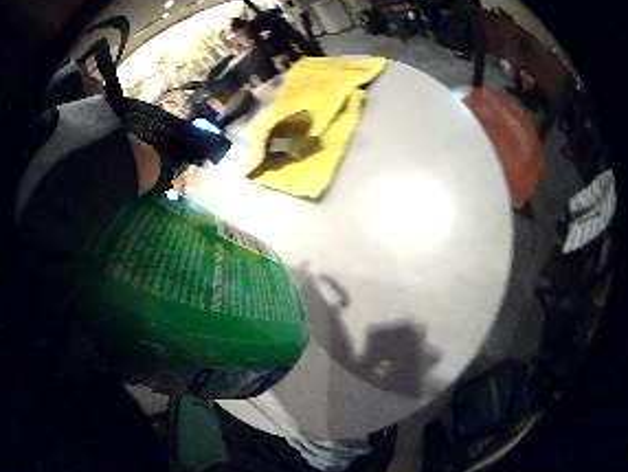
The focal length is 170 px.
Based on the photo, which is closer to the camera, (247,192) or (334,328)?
(334,328)

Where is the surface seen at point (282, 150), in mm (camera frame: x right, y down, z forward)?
(-38, -102, 181)

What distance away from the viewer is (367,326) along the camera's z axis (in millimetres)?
125

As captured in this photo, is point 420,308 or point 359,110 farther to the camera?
point 359,110

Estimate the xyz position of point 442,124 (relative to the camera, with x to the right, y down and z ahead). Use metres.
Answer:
(0.127, -0.107, 0.112)

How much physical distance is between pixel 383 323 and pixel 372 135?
7.09 inches

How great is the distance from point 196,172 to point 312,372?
464 mm

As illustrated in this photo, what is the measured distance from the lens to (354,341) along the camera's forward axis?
0.128 m

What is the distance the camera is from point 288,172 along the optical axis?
192 millimetres

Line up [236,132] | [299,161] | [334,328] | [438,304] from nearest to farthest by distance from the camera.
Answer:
[438,304] → [334,328] → [299,161] → [236,132]

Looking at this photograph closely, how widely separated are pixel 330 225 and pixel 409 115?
14.6 centimetres

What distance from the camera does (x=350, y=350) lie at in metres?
0.128

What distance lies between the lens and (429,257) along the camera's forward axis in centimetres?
11.1

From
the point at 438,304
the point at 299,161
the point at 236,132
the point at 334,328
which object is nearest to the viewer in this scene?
the point at 438,304

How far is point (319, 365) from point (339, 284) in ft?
0.278

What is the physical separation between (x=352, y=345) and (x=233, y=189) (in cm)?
26.8

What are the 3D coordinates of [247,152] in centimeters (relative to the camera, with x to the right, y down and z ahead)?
(-11.5, -14.2, 25.0)

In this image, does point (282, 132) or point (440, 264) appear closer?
point (440, 264)

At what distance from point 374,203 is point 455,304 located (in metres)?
0.107

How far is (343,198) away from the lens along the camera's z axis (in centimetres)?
15.6

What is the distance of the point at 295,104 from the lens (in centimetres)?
20.6

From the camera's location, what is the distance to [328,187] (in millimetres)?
167

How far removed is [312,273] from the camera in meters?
0.159
